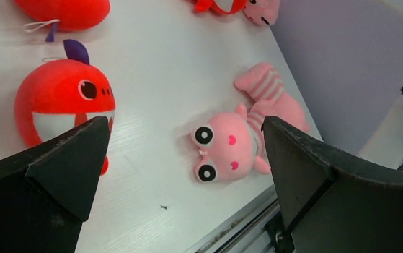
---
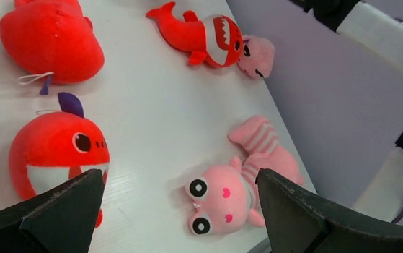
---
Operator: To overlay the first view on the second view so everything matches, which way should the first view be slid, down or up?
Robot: Down.
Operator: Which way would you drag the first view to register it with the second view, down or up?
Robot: Down.
